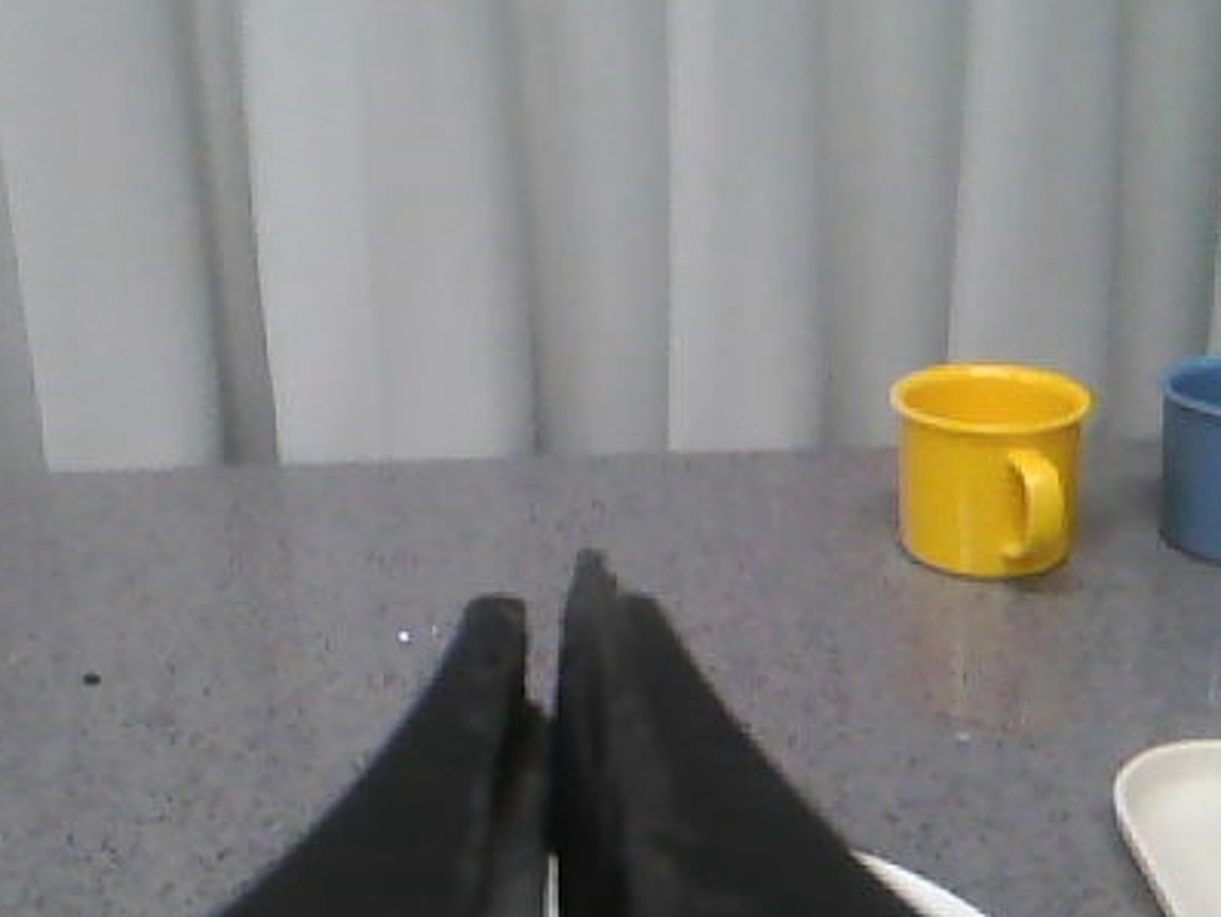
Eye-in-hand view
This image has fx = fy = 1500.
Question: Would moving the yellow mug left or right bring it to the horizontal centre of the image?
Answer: left

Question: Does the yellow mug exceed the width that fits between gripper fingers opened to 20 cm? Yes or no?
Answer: no

